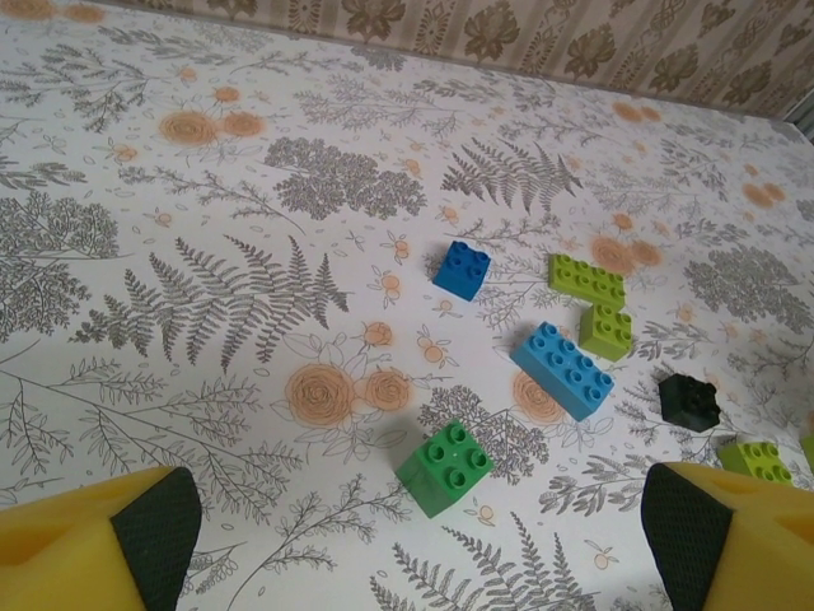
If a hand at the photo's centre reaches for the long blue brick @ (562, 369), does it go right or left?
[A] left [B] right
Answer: B
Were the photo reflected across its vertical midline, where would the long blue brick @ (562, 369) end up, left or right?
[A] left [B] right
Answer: A
